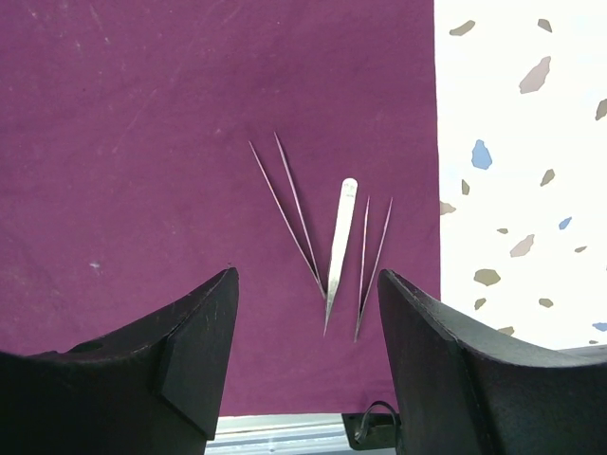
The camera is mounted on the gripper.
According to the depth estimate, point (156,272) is 0.293m from the camera.
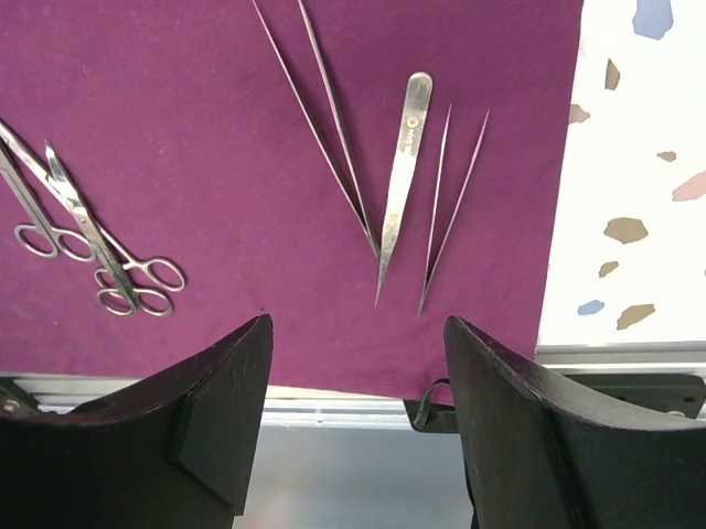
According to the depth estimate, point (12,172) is 0.241m from the camera.
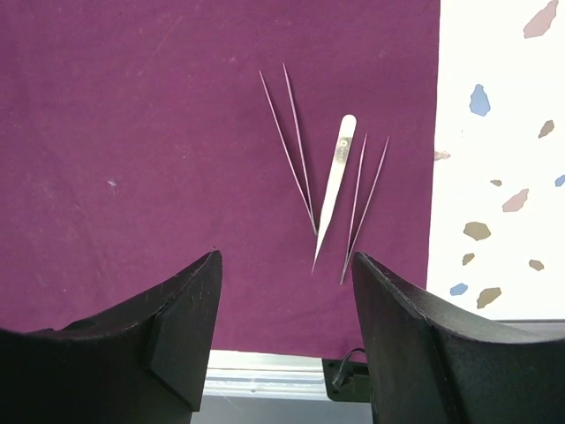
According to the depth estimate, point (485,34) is 0.215m from the camera.
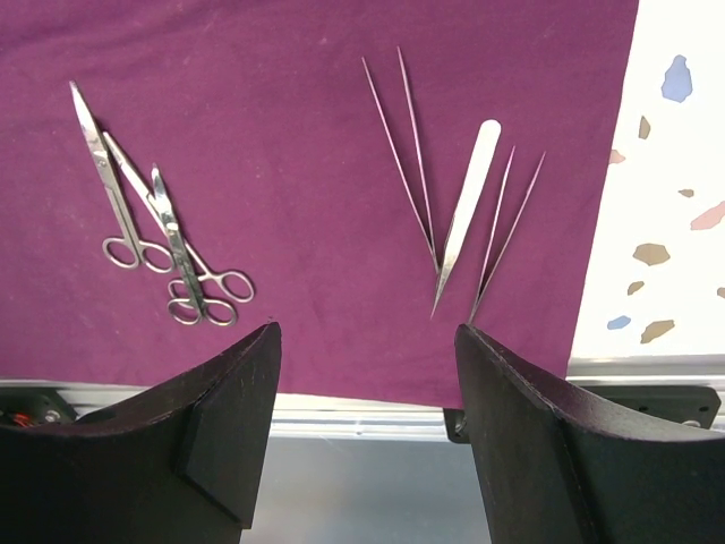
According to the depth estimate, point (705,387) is 0.322m from the camera.
